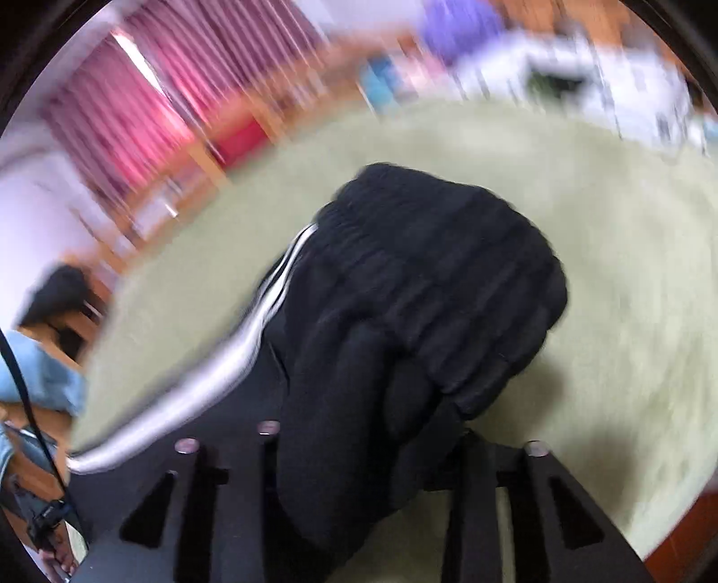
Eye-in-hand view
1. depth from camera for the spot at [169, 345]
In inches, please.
14.2 in
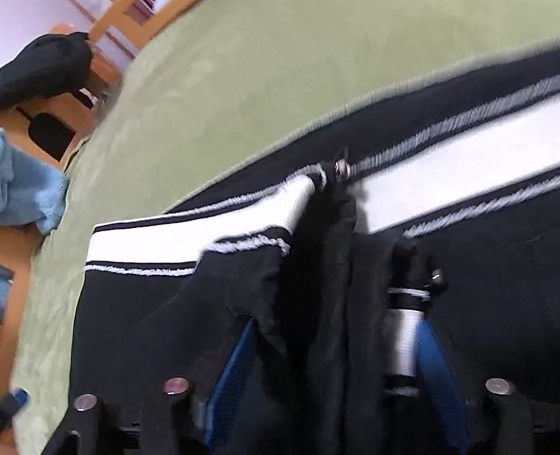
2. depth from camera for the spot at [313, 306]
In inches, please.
4.5 in
